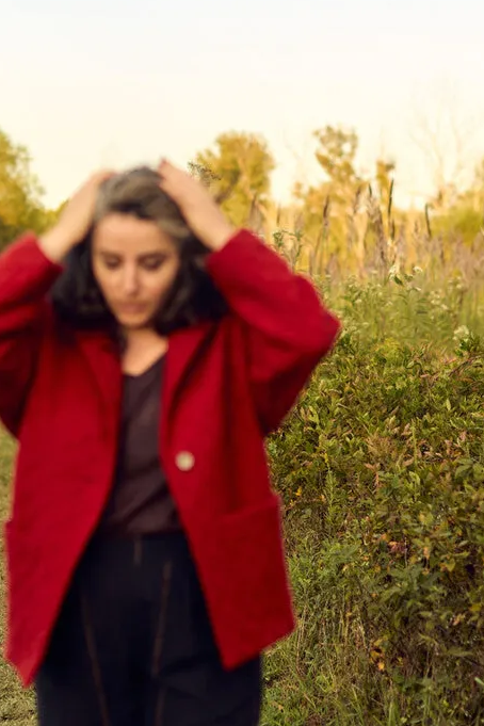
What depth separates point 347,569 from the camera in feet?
13.3

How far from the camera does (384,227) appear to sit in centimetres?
866

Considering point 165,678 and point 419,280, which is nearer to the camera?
point 165,678

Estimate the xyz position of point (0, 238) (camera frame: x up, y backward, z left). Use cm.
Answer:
(299, -3205, 580)

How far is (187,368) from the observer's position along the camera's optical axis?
2.46m

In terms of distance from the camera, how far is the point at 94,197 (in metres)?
2.48

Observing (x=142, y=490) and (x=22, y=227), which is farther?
(x=22, y=227)

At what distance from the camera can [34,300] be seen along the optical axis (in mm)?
2446

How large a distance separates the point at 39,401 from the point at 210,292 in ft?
1.24

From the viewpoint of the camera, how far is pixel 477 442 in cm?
453

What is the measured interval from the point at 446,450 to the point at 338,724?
0.92m

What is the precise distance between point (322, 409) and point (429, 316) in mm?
2350

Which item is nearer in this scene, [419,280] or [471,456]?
[471,456]

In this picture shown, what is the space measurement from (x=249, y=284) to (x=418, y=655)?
1.84m

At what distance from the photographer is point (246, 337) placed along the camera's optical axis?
2512 millimetres

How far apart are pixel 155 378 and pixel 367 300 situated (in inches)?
210

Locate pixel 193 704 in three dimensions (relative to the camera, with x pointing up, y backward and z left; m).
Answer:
(-0.61, -2.43, 0.09)

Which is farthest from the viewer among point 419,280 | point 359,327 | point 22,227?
point 22,227

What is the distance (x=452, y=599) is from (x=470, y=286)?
6.22m

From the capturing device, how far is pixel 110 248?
95.5 inches

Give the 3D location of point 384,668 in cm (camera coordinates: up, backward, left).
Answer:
(-87, -390, -41)

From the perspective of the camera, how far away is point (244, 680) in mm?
2481

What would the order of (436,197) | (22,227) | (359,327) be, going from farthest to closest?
1. (22,227)
2. (436,197)
3. (359,327)
